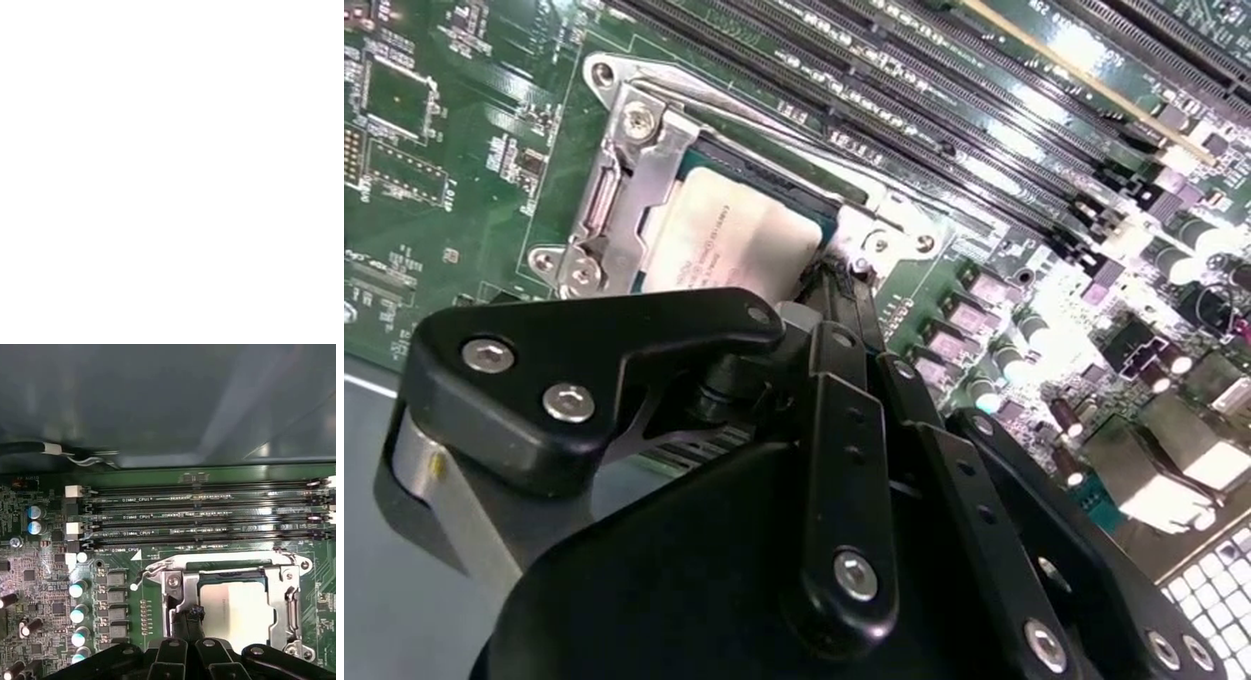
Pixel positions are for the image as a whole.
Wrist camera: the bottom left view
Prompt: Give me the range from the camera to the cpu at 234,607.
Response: roughly 6.4 inches

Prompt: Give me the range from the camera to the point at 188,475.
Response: roughly 6.7 inches

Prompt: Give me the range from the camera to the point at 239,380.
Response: roughly 2.8 inches

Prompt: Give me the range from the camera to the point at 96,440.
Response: roughly 4.8 inches

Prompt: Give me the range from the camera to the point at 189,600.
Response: roughly 6.4 inches

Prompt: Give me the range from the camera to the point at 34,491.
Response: roughly 6.7 inches

